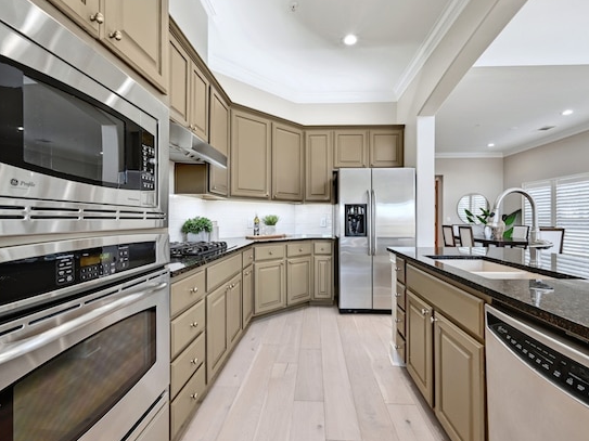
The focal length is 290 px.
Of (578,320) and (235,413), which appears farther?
(235,413)

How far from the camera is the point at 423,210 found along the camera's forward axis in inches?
136

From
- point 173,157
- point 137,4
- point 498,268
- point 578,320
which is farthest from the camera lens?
point 173,157

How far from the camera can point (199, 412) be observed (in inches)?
69.7

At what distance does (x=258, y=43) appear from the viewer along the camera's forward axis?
10.1 ft

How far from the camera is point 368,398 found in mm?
1873

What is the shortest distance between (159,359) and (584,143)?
724cm

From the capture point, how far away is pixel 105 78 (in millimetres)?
847

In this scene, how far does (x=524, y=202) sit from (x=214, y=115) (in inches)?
282

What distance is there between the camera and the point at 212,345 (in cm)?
193

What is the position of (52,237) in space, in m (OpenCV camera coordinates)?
(-0.57, 0.04, 0.70)

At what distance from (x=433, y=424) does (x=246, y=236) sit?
108 inches

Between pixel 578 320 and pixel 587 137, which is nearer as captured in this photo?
pixel 578 320

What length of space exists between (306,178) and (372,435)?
9.91 feet

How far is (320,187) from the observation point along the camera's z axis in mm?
4015

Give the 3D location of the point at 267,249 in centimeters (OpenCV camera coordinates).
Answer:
(-30, 33, 327)

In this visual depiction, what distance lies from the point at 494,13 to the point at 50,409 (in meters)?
2.92

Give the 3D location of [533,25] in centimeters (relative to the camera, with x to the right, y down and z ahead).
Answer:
(214, -175, 250)

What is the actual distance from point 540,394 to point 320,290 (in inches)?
119

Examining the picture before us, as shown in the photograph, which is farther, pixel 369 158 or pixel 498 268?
pixel 369 158

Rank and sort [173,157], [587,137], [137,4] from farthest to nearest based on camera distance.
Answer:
[587,137] → [173,157] → [137,4]

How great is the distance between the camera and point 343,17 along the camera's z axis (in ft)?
8.63

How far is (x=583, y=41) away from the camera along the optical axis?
2725 millimetres
